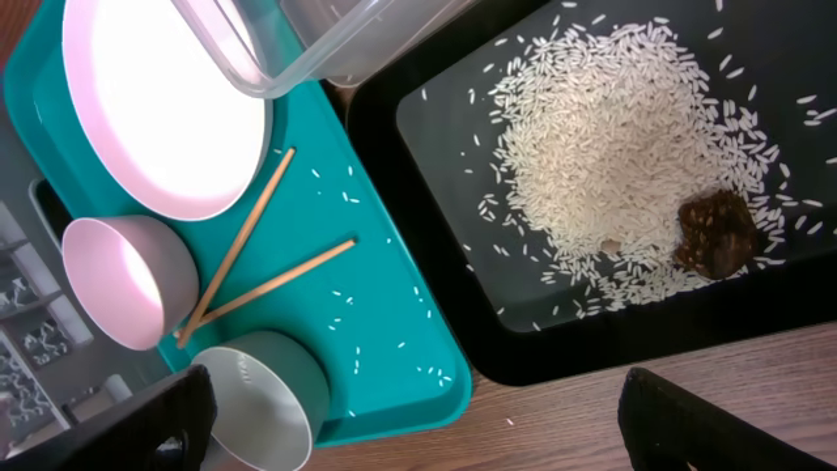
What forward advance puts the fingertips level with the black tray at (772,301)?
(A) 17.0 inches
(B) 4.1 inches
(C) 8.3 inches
B
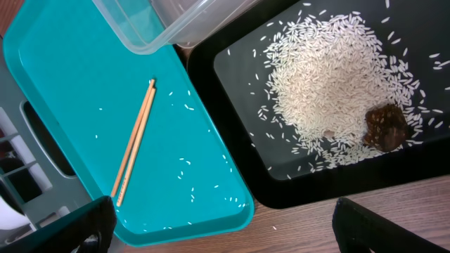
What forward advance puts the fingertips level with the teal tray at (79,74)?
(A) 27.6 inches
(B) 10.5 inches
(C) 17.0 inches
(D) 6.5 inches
B
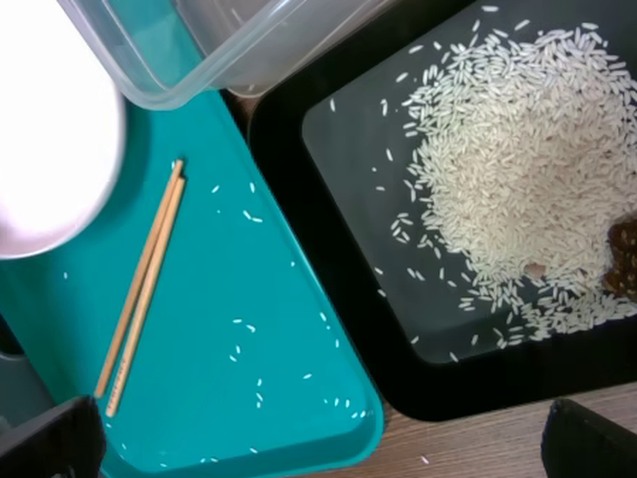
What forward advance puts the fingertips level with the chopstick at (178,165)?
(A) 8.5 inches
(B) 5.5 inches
A
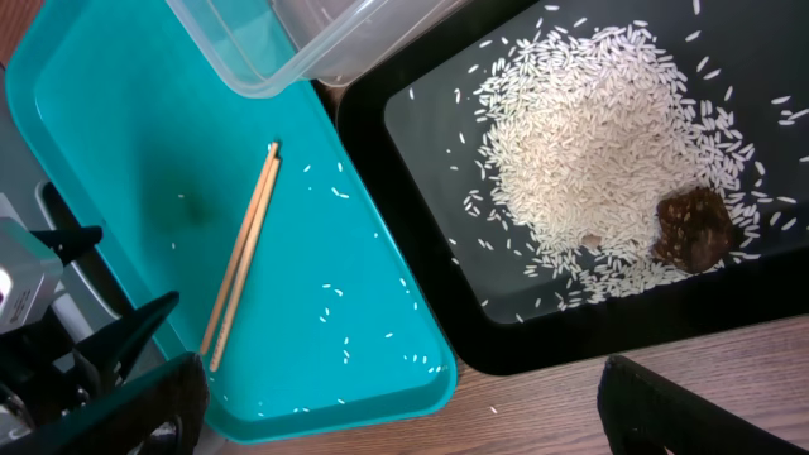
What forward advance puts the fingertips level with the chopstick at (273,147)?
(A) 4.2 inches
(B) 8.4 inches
B
